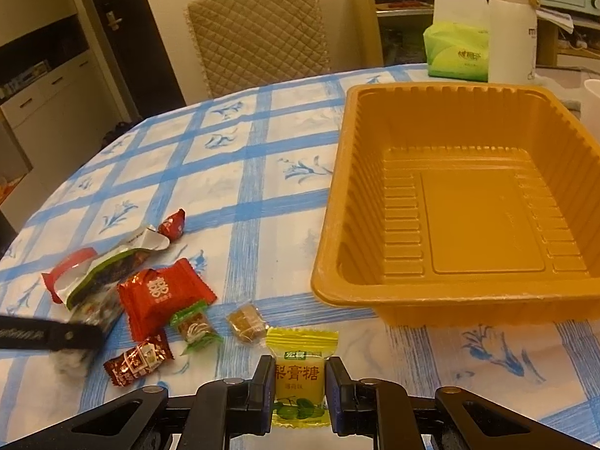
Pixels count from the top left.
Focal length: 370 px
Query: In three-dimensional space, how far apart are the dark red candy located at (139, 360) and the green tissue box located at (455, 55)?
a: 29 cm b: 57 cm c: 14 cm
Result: b
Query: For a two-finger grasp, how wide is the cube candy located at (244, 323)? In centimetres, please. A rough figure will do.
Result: 2 cm
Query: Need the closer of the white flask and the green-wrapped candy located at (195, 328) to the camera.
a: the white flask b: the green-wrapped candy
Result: b
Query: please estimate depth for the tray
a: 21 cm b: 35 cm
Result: a
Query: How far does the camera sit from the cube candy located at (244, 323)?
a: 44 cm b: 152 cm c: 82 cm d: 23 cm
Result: d
